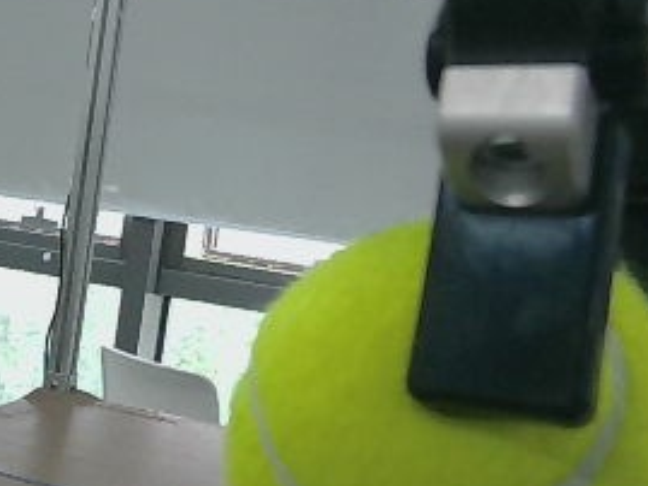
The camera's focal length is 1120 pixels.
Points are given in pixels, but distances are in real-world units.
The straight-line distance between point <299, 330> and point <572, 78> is 5 centimeters.
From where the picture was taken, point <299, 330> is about 15 centimeters away.
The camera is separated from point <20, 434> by 115 centimeters.
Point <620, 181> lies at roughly 14 centimeters from the camera.
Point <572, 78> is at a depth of 13 centimeters.
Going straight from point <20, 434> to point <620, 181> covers 109 centimeters.
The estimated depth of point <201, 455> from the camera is 119 centimeters.
